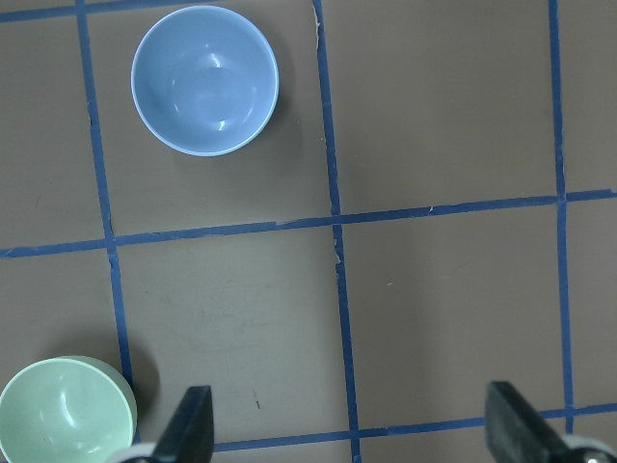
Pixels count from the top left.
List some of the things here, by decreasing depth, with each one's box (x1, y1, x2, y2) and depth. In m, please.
light green bowl: [0, 356, 137, 463]; 0.481 m
light blue bowl: [131, 6, 279, 156]; 0.459 m

